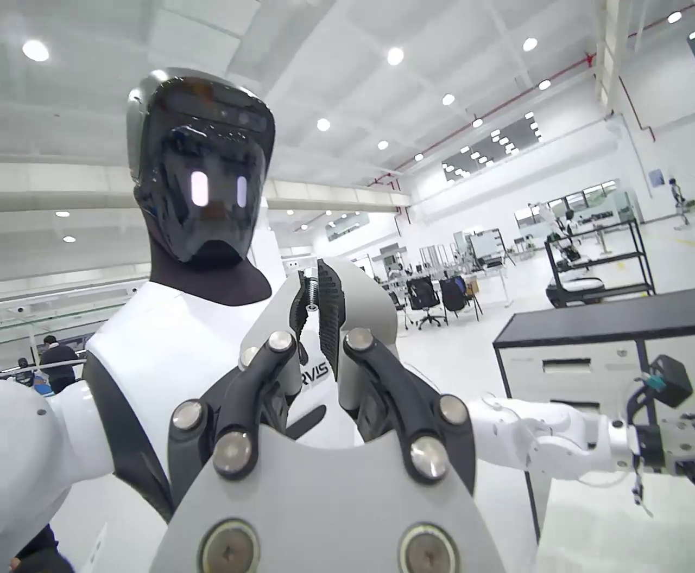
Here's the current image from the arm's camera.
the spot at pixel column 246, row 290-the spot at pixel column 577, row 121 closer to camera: spot at pixel column 246, row 290
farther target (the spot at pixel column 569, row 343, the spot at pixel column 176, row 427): spot at pixel column 569, row 343
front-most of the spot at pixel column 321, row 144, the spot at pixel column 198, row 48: spot at pixel column 198, row 48
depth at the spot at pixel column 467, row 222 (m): 6.1
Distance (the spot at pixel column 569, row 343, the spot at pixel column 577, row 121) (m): 6.7
